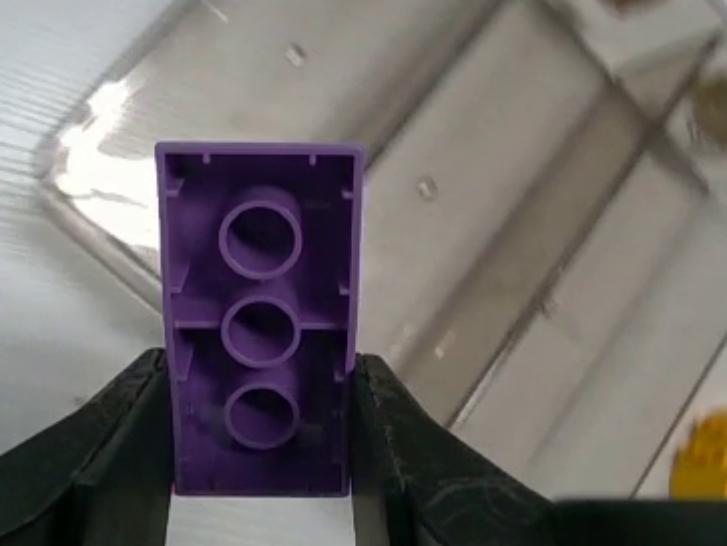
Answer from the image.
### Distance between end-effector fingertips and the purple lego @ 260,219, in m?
0.030 m

